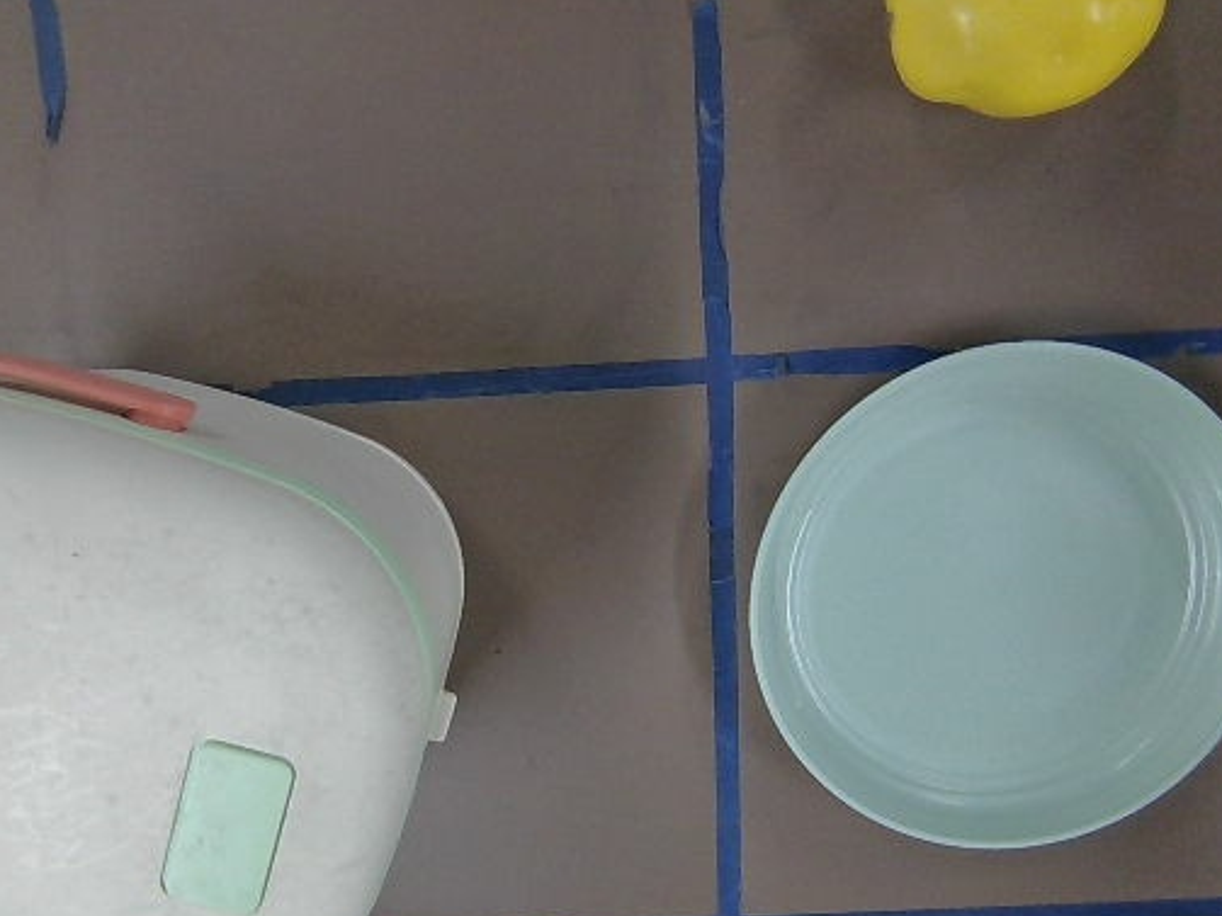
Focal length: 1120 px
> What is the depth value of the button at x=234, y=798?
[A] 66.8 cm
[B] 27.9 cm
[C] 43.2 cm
B
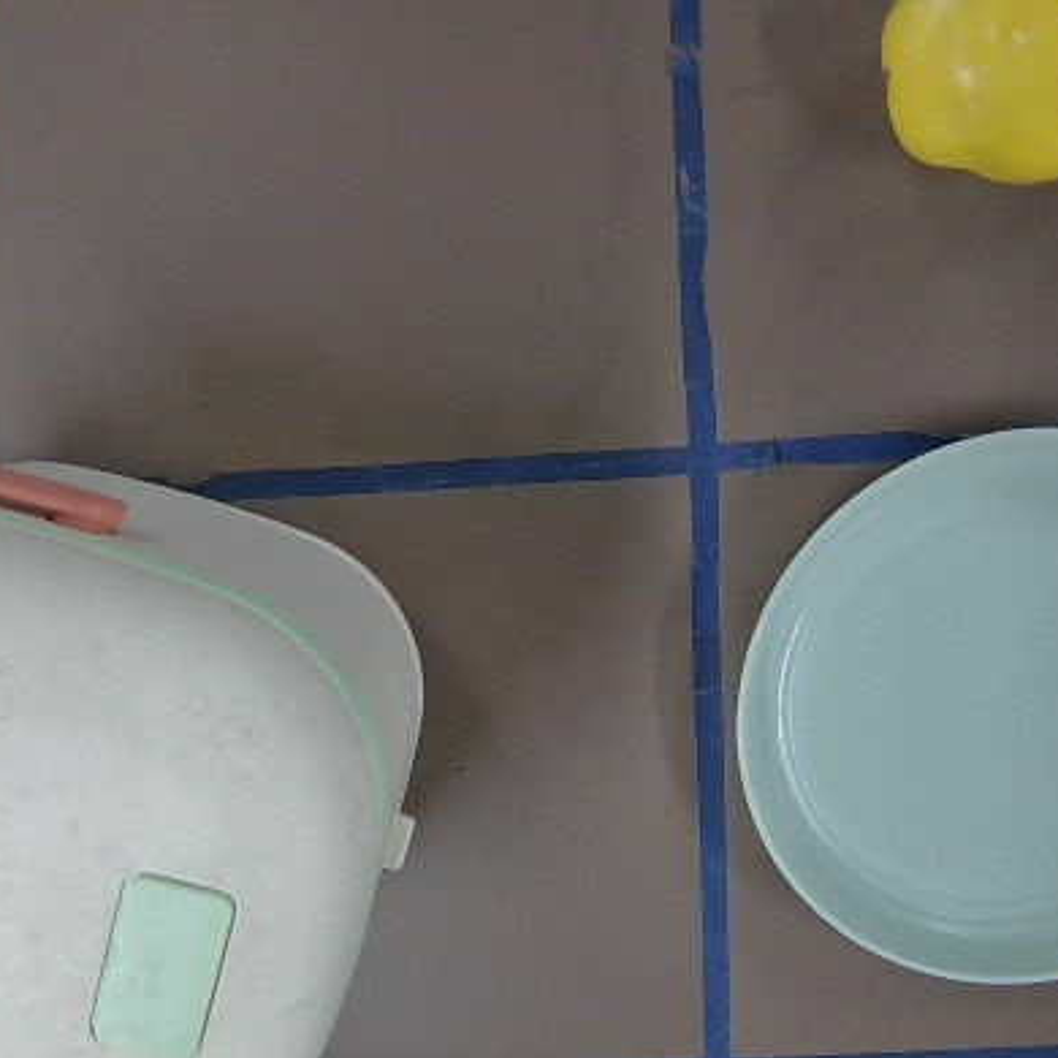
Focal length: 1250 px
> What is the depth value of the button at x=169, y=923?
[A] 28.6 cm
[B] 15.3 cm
A
